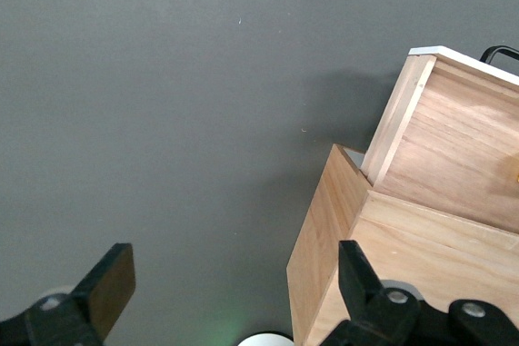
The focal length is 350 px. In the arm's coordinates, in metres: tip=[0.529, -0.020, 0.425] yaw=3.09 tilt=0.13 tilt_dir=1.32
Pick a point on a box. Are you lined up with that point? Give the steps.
Box: at (420, 264)
Where the gripper would land: (260, 113)
Gap right in the picture ≈ 0.193 m
Gap up in the picture ≈ -0.151 m
Picture right, in the arm's axes = (cos(yaw), sin(yaw)) = (cos(3.09), sin(3.09)) = (-0.999, 0.052)
Picture up, in the arm's axes = (-sin(yaw), cos(yaw)) = (-0.052, -0.999)
Move = gap right × picture right + gap up × picture up = 0.193 × (-0.999, 0.052) + (-0.151) × (-0.052, -0.999) = (-0.185, 0.161) m
Goal = tip + move = (0.529, -0.020) + (-0.185, 0.161) = (0.344, 0.141) m
Distance to move = √((-0.185)² + 0.161²) = 0.245 m
Lined up (within 0.02 m)? 0.245 ≥ 0.02, so no
